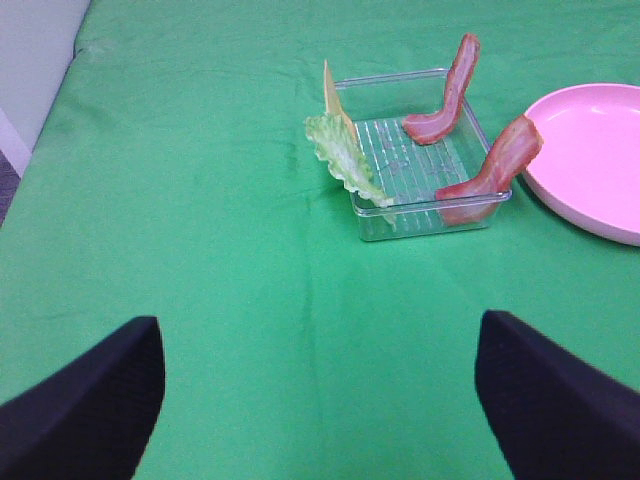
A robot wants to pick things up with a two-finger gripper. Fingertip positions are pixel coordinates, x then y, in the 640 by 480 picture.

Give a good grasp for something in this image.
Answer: [[395, 246], [429, 198]]

